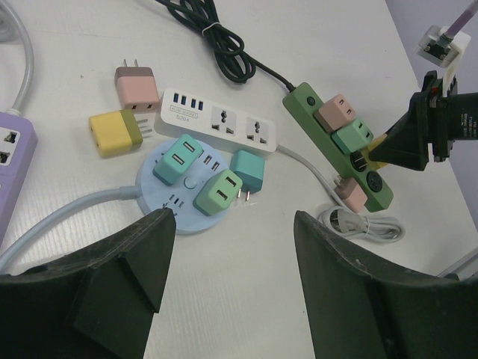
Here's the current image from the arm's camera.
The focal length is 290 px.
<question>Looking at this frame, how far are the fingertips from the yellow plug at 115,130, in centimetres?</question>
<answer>approx 21.1cm</answer>
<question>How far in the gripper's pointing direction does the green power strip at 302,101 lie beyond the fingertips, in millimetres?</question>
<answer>About 298mm along the axis.</answer>
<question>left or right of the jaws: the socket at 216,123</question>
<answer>Left.</answer>
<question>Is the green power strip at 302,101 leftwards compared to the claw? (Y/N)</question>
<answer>N</answer>
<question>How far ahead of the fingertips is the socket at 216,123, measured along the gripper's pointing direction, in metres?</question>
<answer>Roughly 0.200m.</answer>
